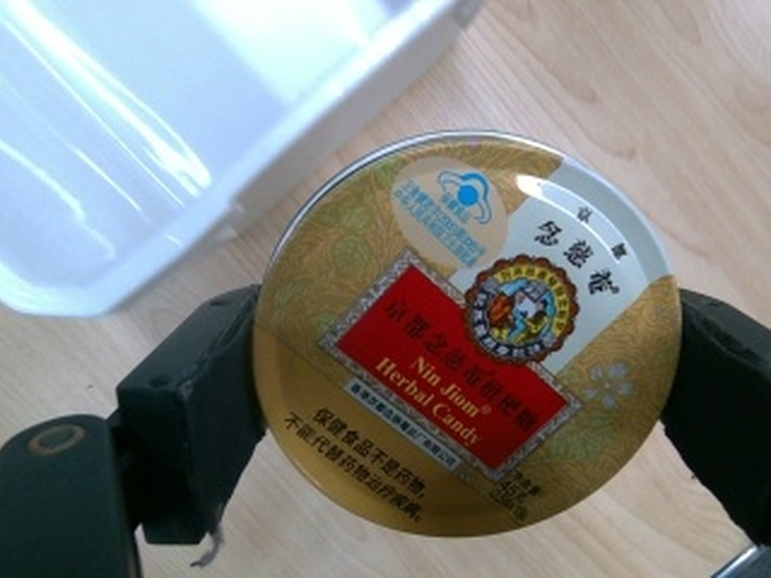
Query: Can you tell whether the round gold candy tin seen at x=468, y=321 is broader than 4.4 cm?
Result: yep
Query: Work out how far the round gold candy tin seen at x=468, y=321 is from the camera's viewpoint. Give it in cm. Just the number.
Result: 7.1
